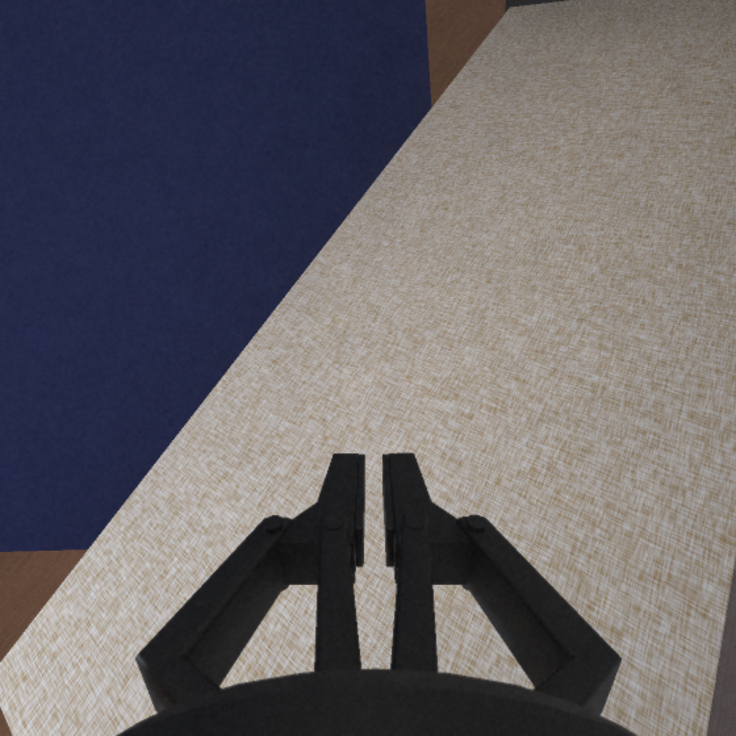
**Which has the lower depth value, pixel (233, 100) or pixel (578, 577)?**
pixel (578, 577)

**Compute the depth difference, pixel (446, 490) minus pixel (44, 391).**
-17.8 centimeters

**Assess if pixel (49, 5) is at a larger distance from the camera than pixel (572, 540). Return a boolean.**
true

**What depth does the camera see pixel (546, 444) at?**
34.4 centimeters

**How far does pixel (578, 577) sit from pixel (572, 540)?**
2.9 centimeters

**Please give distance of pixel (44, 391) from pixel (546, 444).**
74.9 centimeters

